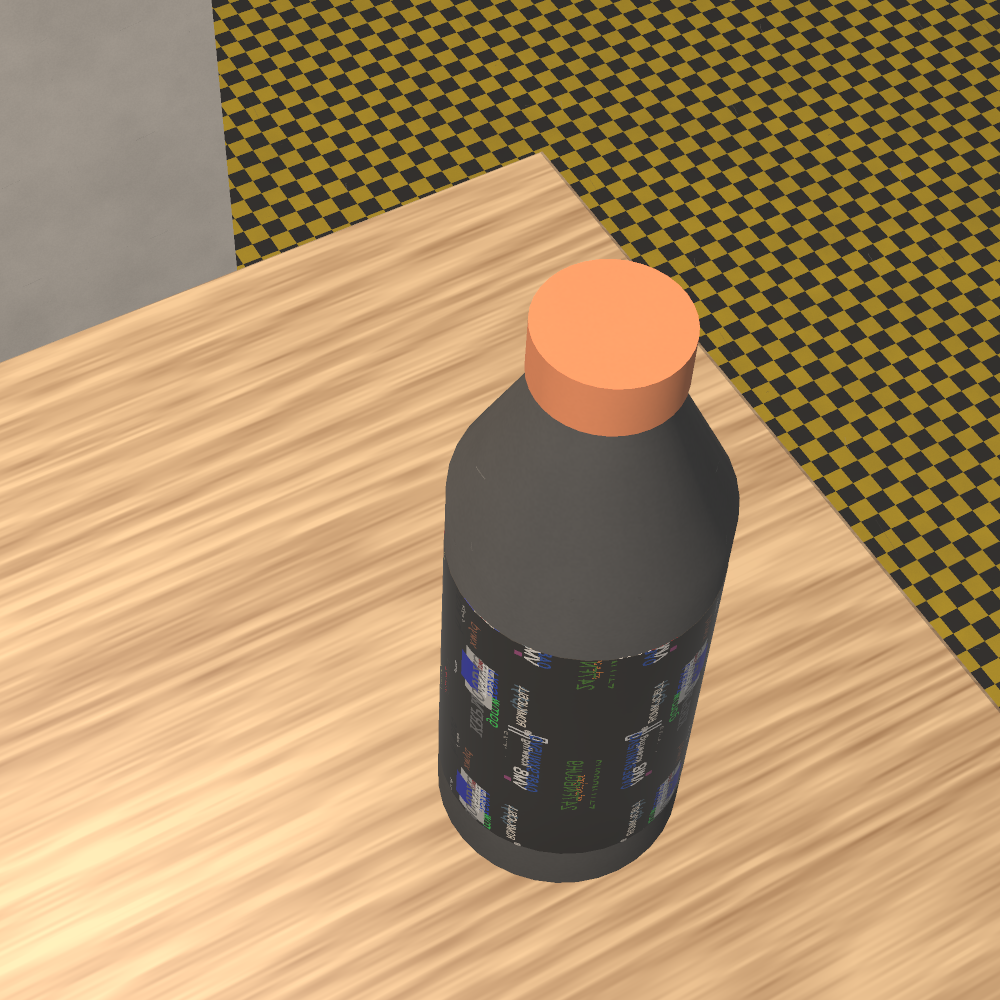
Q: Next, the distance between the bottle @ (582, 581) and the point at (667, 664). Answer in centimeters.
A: 4
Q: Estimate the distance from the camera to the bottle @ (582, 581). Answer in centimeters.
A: 38
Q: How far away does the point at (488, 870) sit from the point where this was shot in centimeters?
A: 48
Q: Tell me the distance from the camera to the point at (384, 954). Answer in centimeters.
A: 46
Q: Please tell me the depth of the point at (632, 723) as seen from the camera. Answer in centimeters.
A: 42
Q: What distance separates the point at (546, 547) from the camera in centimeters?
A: 38
